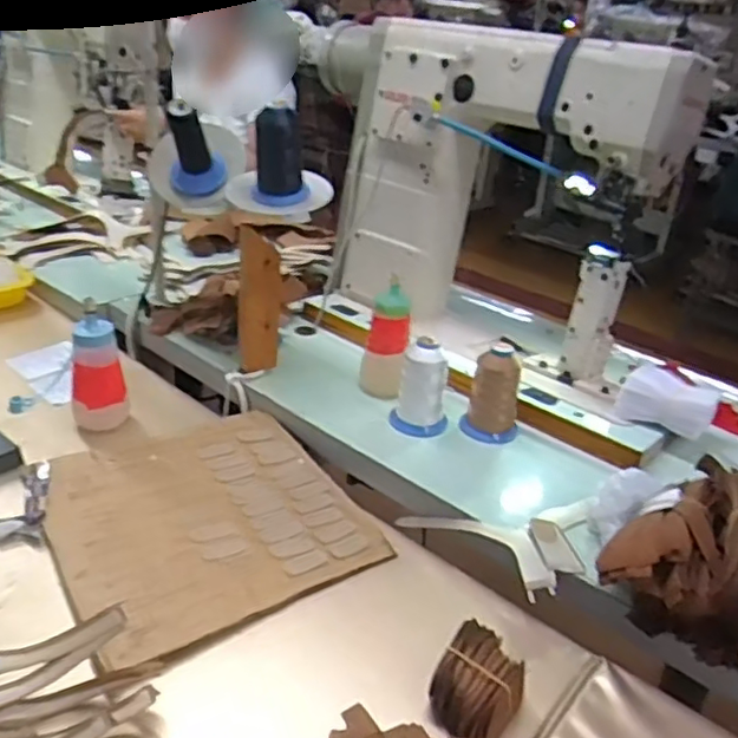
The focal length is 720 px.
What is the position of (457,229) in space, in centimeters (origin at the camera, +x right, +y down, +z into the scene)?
(13.2, -20.7, 107.6)

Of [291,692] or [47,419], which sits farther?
[47,419]

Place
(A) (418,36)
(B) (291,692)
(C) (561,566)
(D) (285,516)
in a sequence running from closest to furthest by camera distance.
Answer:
(B) (291,692)
(C) (561,566)
(D) (285,516)
(A) (418,36)

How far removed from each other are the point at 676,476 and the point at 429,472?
296 millimetres

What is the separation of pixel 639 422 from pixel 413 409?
0.877 feet

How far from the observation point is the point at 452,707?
539 millimetres

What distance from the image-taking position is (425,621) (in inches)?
25.34

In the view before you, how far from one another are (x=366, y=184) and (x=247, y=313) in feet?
0.981

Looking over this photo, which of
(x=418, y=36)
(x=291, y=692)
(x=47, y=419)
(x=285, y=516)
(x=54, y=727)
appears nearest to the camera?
(x=54, y=727)

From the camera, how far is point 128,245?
1.270m

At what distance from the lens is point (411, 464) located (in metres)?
0.855

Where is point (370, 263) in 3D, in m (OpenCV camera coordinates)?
(0.002, -0.158, 1.092)

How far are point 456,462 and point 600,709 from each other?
328 mm

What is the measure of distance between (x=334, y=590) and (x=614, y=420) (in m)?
0.413

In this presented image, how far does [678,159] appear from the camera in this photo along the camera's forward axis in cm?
84.5

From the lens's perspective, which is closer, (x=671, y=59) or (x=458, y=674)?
(x=458, y=674)

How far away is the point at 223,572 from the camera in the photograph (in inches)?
26.01

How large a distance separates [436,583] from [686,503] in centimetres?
23.7

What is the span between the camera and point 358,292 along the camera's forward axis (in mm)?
1118

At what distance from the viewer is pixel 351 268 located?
111.1cm

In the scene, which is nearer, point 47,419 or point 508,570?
point 508,570

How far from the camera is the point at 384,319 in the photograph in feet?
2.935

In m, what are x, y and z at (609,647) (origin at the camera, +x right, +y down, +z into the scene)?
(0.205, 0.238, 0.617)
